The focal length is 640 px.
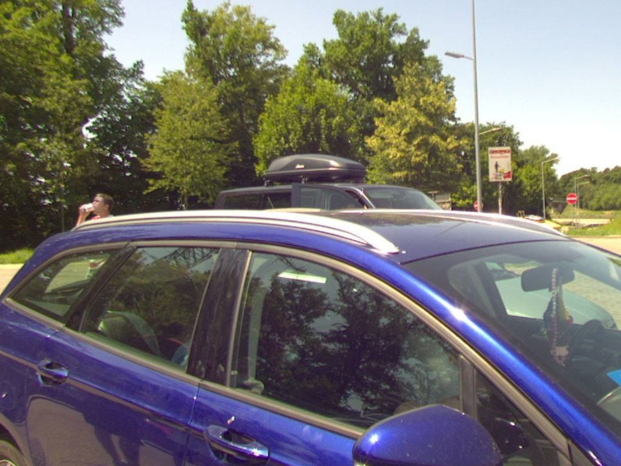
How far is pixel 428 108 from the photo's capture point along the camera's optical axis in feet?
77.8

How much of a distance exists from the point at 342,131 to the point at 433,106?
1302 centimetres

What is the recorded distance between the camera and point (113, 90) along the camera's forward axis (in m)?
41.6

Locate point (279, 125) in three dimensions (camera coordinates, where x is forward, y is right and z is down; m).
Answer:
(35.36, -1.60, -5.80)

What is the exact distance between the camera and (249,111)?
49.1 metres

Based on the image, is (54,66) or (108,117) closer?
(54,66)

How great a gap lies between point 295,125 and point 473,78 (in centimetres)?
1129

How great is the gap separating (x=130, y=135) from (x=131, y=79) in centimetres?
743

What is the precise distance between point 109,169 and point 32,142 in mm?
14283

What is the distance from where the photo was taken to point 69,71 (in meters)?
33.0

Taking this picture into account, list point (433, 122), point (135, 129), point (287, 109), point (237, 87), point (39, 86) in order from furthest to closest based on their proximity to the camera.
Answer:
1. point (237, 87)
2. point (135, 129)
3. point (287, 109)
4. point (39, 86)
5. point (433, 122)

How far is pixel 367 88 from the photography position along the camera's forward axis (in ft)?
232

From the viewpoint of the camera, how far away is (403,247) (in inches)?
101

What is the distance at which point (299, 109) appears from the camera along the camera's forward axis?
115 feet

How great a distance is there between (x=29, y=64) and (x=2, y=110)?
268 inches

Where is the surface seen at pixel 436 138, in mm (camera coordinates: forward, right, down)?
(22682, 4617, -3348)

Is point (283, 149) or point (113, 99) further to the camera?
point (113, 99)

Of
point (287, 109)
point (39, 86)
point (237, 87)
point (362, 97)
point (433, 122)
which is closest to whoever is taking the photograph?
point (433, 122)

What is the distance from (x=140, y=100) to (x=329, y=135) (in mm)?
13235

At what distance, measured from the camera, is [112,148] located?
39.3 metres

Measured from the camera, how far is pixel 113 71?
44.2 m

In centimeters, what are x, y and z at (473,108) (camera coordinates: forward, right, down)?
(2635, 698, -514)

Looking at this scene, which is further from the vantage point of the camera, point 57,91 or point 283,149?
point 283,149
